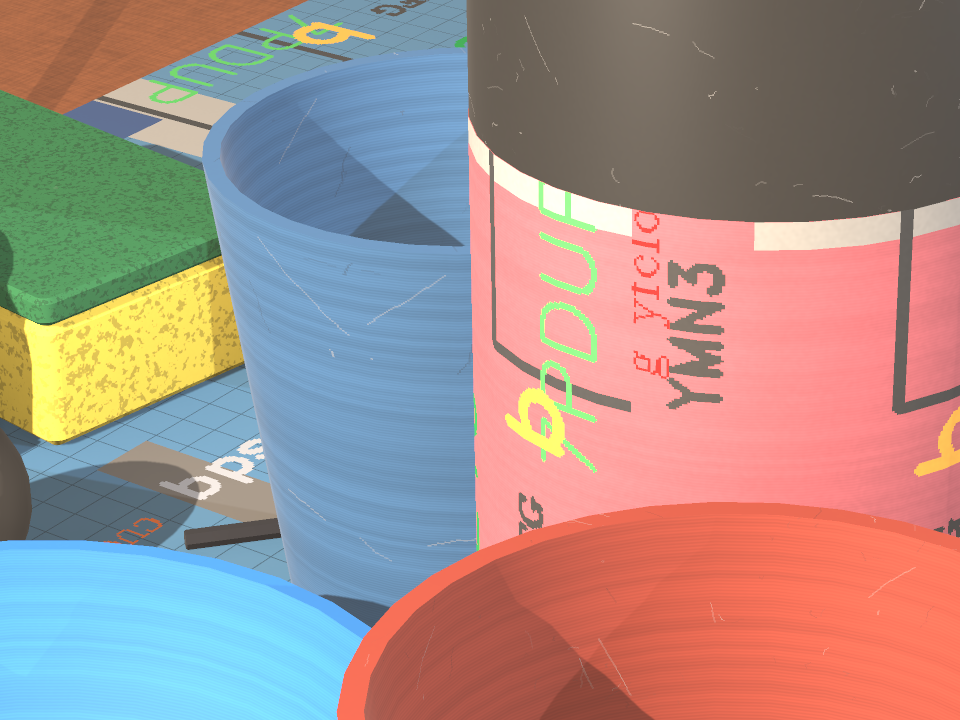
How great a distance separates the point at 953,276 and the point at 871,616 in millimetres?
43

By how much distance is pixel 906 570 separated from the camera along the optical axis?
1.252 feet

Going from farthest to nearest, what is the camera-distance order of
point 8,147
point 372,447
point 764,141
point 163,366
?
point 8,147 → point 163,366 → point 372,447 → point 764,141

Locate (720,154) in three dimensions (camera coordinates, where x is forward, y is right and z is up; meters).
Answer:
(0.374, 0.028, 0.024)

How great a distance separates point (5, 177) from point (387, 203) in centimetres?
14.3

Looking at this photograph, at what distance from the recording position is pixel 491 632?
1.243ft

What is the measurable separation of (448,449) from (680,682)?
0.417ft

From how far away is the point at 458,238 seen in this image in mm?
581

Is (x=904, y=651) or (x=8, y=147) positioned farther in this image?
(x=8, y=147)

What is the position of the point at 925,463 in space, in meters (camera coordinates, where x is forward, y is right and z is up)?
(0.397, 0.056, -0.013)

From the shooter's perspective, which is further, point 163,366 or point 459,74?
point 163,366

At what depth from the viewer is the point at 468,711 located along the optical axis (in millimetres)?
379

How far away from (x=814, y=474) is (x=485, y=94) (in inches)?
2.47

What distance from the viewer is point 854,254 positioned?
0.380 meters

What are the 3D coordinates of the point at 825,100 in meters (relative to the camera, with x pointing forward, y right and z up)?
(0.370, 0.040, 0.030)

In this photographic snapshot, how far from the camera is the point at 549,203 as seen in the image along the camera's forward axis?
1.276 feet

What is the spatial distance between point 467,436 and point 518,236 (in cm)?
12.0

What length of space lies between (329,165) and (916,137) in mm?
208

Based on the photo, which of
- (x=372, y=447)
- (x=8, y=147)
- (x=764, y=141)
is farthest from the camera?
(x=8, y=147)

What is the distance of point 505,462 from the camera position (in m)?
0.415

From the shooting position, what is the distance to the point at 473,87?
402 mm

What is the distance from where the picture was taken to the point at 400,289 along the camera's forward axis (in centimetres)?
49.8

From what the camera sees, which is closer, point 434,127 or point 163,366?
point 434,127
